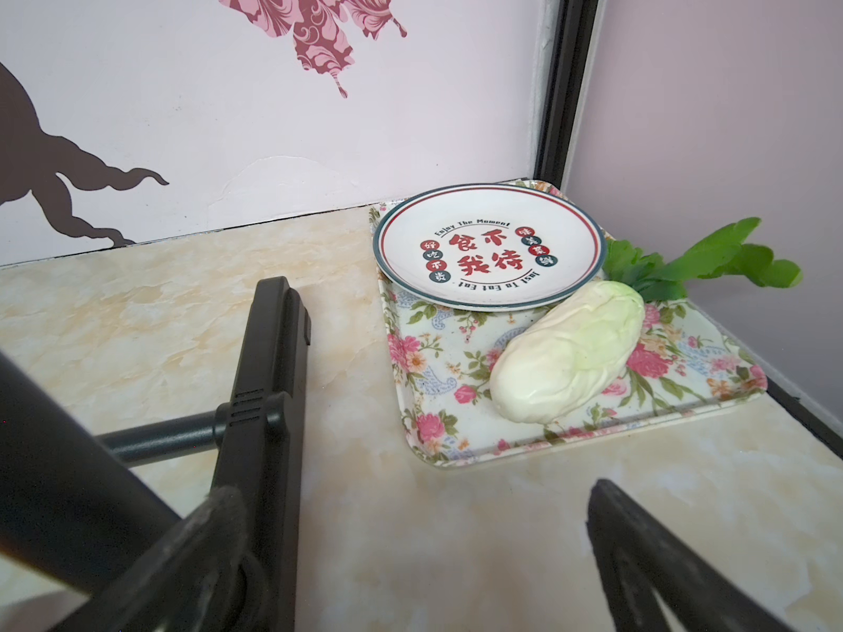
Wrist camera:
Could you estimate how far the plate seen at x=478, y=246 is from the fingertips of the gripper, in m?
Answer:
That's about 0.294 metres.
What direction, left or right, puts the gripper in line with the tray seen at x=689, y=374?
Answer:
Right.
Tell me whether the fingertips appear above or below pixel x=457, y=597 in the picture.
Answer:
The fingertips appear above pixel x=457, y=597 in the picture.
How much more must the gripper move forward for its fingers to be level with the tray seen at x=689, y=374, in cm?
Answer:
I'd say 13.6 centimetres.
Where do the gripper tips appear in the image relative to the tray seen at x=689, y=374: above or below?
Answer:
The gripper tips appear below the tray seen at x=689, y=374 in the image.
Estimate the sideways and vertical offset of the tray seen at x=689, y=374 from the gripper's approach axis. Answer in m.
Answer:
You'd move 0.187 metres to the right and 0.061 metres down.
